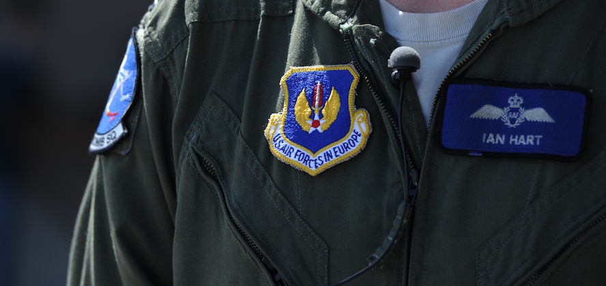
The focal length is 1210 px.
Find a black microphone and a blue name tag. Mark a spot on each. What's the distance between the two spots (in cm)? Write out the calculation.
Black microphone: pixel (403, 63), depth ≈ 82.2 cm
Blue name tag: pixel (513, 120), depth ≈ 81.8 cm
Gap in the image plane ≈ 8.3 cm
Depth gap = 82.2 - 81.8 = 0.4 cm
Total distance = sqrt(gap in the image plane^2 + depth gap^2) = sqrt(8.3^2 + 0.4^2) = 8.3 cm
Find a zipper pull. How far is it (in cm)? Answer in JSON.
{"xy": [413, 187], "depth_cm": 82.4}
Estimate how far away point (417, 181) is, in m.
0.824
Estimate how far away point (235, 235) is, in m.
0.865
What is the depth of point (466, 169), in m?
0.815
